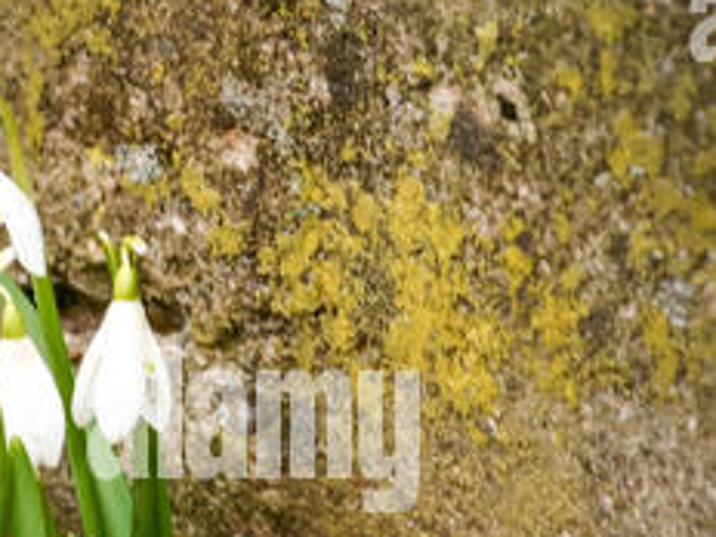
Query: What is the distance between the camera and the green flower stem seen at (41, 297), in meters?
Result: about 0.37m
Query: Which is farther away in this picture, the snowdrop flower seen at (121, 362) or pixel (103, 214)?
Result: pixel (103, 214)
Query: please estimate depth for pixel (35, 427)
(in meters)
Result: about 0.34m
